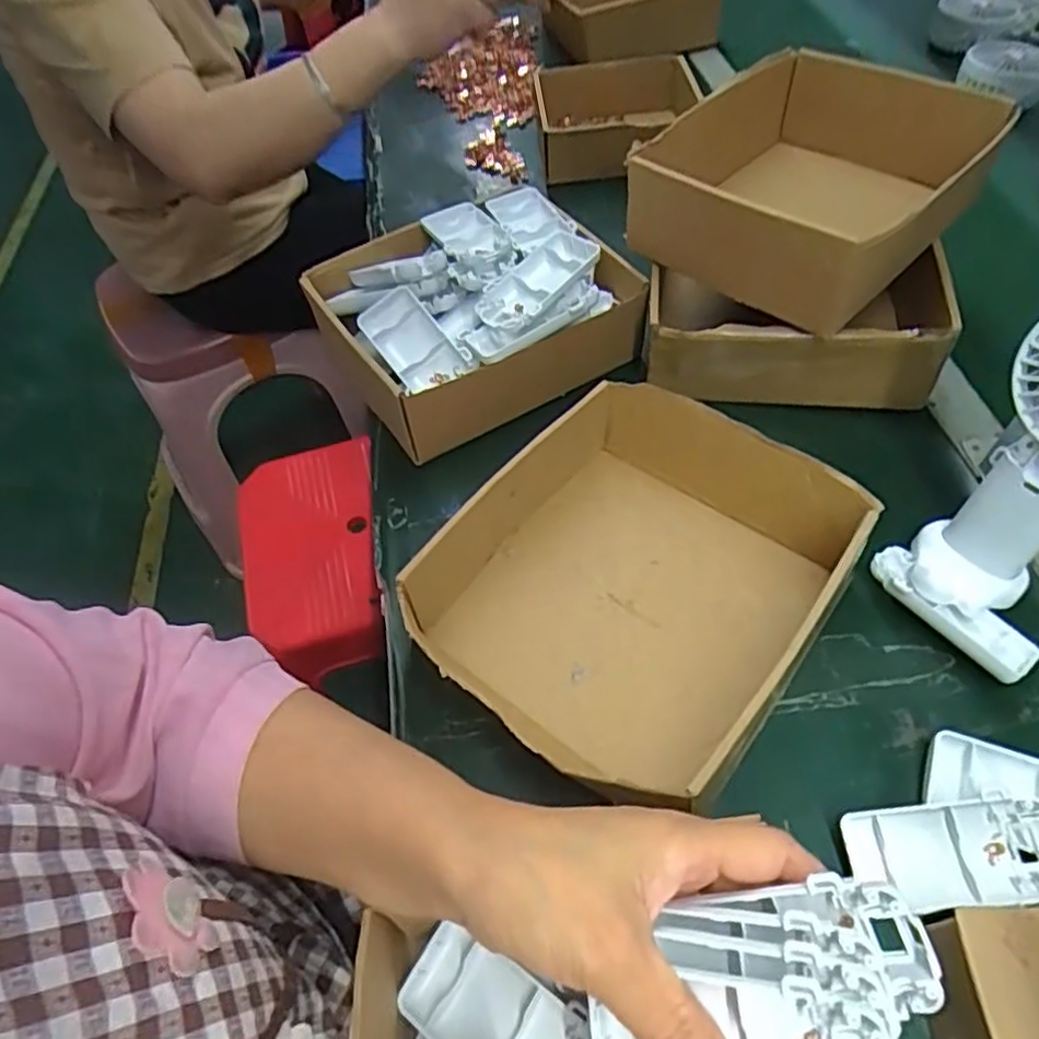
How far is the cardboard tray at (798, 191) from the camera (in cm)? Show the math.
Endpoints: (628, 245), (1017, 112)
Physical span ≈ 29.3 cm
Span in the image = √((1017 - 628)² + (245 - 112)²) = 411 px
Focal length ≈ 700 px
Distance from the camera = focal length × physical span / span in the image = 700 × 29.3 / 411 = 49.9 cm
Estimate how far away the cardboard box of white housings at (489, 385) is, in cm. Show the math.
Endpoints: (346, 379), (612, 249)
Physical span ≈ 23.0 cm
Span in the image = √((612 - 346)² + (379 - 249)²) = 296 px
Distance from the camera = focal length × physical span / span in the image = 700 × 23.0 / 296 = 54.4 cm
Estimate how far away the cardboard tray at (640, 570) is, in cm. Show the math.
Endpoints: (731, 418), (531, 752)
Physical span ≈ 22.8 cm
Span in the image = √((731 - 531)² + (752 - 418)²) = 389 px
Distance from the camera = focal length × physical span / span in the image = 700 × 22.8 / 389 = 41.0 cm
